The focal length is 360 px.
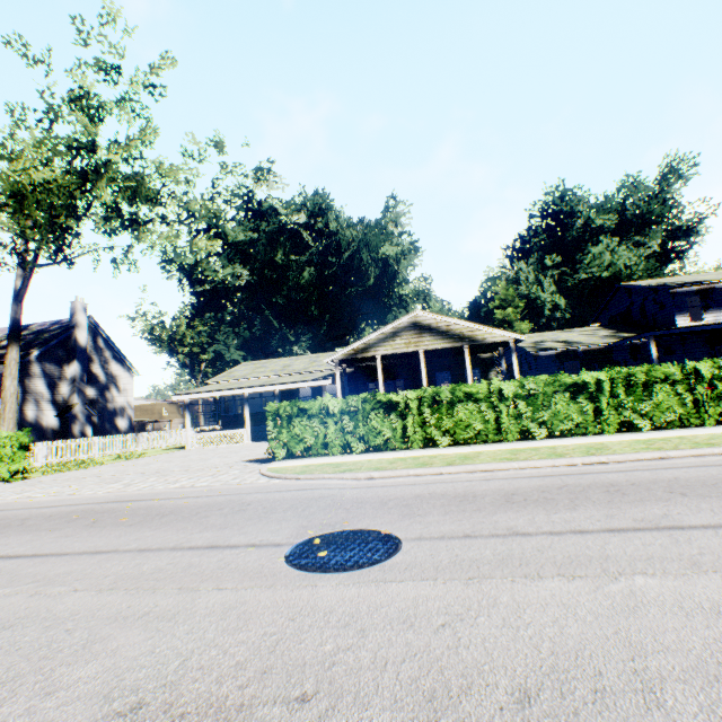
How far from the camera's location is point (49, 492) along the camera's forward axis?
29.2 feet

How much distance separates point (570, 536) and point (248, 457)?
40.3ft

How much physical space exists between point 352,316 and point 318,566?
56331 mm

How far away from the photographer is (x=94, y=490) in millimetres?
8703

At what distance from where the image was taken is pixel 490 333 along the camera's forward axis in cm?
2036

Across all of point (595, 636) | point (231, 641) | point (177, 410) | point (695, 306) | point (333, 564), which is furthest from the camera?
point (177, 410)

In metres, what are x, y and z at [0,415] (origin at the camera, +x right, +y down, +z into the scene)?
(-16.94, 2.57, 16.97)

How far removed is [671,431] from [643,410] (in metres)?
0.78

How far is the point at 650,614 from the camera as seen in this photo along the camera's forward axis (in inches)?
81.4

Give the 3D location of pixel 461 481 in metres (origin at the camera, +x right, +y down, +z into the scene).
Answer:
(1.73, 2.05, 6.17)

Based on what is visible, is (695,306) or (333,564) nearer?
(333,564)

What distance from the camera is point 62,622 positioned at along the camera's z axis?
2.60 meters

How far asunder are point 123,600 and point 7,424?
806 inches

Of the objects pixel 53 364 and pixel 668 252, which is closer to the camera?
pixel 53 364

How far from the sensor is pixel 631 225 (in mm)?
46812

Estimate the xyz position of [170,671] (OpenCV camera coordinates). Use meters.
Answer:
(-1.04, 1.70, 1.97)

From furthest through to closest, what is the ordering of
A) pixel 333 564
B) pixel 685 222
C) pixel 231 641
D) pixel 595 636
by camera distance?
pixel 685 222
pixel 333 564
pixel 231 641
pixel 595 636

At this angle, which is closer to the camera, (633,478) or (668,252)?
(633,478)

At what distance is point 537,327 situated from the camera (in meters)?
50.3

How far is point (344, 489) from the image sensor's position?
6379mm

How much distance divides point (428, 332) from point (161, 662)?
19768 millimetres

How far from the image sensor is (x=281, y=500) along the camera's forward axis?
19.2 ft

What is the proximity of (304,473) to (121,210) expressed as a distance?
22.5 meters
